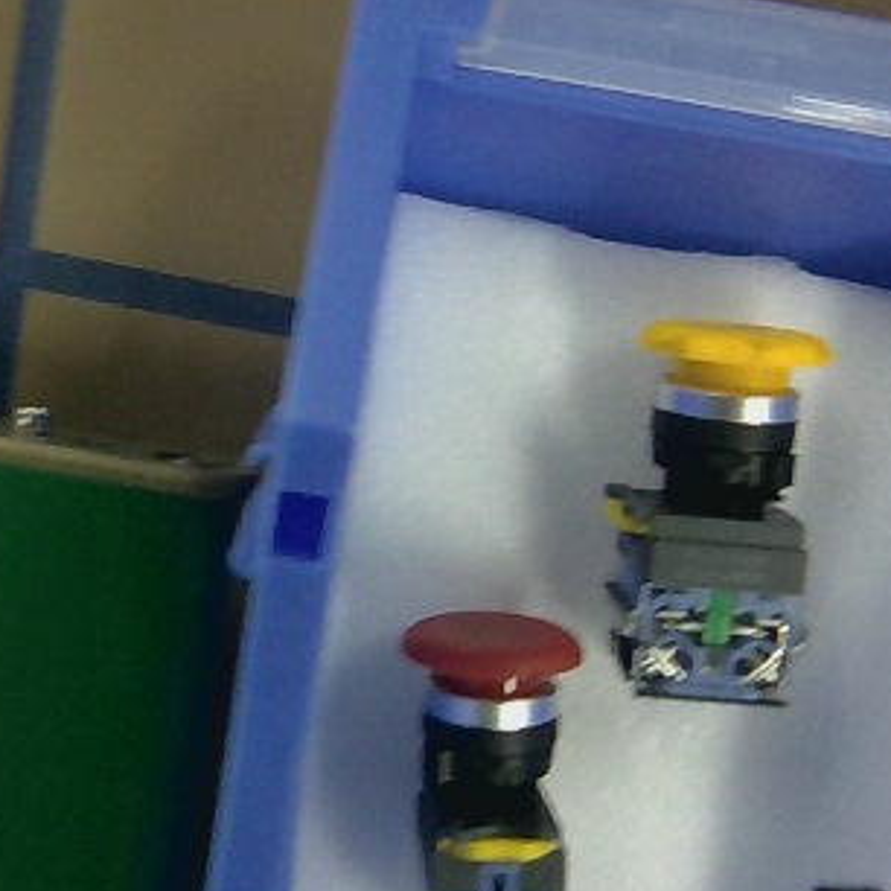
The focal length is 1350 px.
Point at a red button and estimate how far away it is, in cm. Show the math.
Position in the image: (478, 653)
Edge pixels: (406, 655), (580, 655)
Size in pixels = 580 - 406 = 174 px
True size: about 3.7 cm
Distance = focal length * true size / size in pixels = 1350 * 3.7 / 174 = 28.7 cm
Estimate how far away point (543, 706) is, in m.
0.282
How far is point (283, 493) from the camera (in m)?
0.200
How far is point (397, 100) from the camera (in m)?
0.247
